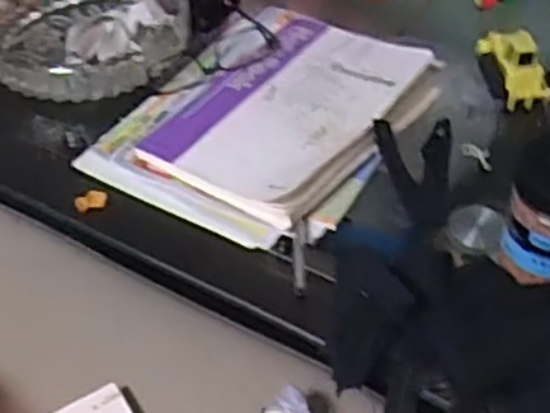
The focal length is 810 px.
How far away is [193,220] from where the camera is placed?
0.714 m

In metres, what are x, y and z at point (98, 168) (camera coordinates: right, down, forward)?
(-0.164, -0.035, 0.755)

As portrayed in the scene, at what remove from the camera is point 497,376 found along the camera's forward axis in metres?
0.551

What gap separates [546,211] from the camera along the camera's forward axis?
588 mm

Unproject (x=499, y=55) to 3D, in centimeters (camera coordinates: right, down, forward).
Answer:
(23.0, -15.4, 81.9)

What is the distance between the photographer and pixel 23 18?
0.926 m

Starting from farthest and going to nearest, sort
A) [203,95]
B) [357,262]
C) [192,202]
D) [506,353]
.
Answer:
[203,95], [192,202], [357,262], [506,353]

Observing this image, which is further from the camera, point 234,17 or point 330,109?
point 234,17

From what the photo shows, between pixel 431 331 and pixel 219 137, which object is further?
pixel 219 137

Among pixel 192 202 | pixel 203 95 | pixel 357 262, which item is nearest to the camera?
pixel 357 262

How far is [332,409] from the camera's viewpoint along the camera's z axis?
2.021 ft

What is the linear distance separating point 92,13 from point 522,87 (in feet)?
1.595

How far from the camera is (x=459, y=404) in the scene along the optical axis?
0.550 meters

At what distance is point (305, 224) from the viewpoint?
2.232ft

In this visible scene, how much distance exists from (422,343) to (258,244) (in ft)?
0.582

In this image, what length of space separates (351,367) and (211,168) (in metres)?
0.231

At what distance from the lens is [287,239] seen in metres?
0.673

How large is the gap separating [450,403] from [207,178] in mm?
290

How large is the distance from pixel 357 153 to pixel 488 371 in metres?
0.244

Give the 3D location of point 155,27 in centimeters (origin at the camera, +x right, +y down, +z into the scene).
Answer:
(-12.3, -18.5, 83.6)

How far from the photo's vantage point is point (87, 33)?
2.961 ft

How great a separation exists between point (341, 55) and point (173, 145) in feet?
0.677
